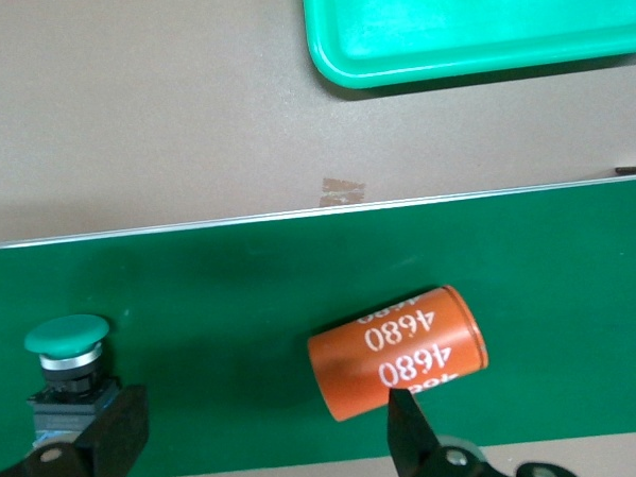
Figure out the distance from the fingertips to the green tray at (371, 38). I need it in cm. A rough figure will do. 23 centimeters
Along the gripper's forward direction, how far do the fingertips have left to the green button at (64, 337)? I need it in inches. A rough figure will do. 2 inches
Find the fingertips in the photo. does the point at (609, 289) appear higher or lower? Higher
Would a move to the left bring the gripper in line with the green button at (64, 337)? Yes
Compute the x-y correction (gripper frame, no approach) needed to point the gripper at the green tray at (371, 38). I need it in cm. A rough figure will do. Right 6 centimeters / up 18 centimeters
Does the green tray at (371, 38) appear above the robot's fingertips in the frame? Yes
